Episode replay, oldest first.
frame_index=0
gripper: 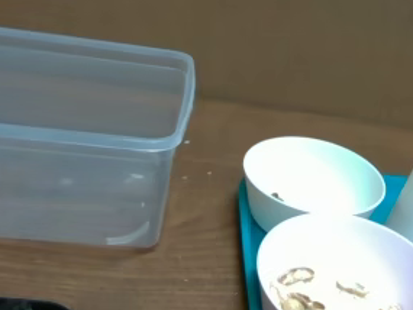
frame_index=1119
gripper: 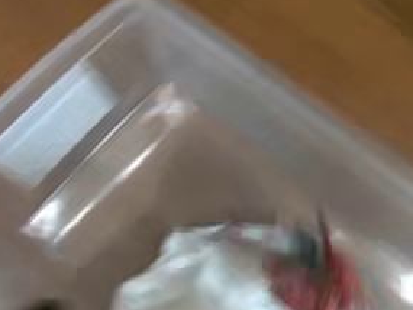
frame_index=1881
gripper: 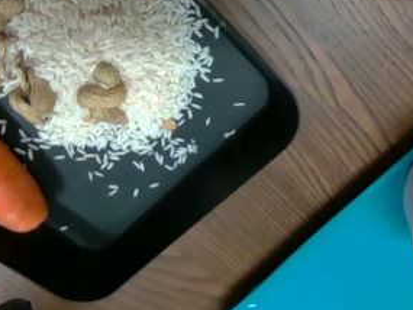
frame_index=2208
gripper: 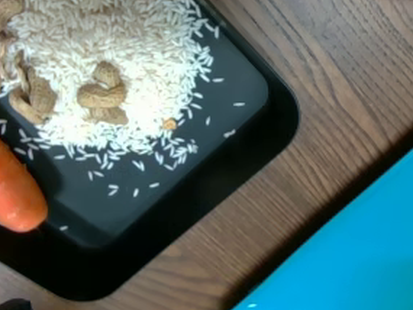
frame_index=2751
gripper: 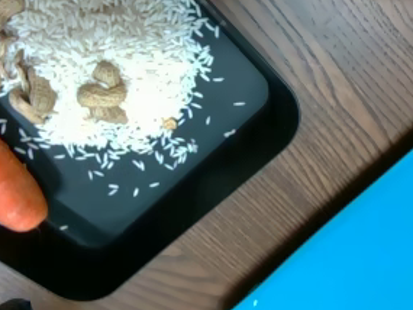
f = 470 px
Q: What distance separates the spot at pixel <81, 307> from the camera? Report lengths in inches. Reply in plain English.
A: 14.0 inches or so.
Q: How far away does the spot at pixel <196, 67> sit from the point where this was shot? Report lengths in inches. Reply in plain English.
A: It's about 10.7 inches away.
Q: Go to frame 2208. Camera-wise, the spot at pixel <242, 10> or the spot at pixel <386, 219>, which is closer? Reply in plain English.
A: The spot at pixel <242, 10> is closest.
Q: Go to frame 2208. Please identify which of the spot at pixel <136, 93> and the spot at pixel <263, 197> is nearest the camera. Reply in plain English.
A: The spot at pixel <136, 93>, by the look of it.
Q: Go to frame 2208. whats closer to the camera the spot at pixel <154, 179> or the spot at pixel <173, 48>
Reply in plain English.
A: That's the spot at pixel <173, 48>.
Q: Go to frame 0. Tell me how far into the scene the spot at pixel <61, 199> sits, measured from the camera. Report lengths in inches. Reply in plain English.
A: 13.2 inches, roughly.
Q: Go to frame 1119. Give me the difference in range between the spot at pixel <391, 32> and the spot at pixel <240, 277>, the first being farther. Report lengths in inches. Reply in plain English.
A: My estimate is 2.9 inches.
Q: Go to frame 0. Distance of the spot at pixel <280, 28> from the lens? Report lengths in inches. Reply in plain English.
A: I'd say 22.4 inches.
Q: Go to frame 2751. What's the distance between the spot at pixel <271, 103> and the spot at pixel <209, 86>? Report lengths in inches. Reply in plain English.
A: Roughly 1.5 inches in a straight line.
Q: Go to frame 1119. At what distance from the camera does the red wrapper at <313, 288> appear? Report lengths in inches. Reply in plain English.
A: Roughly 12.4 inches.
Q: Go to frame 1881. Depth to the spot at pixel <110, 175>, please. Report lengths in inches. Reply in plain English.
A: Maybe 12.0 inches.
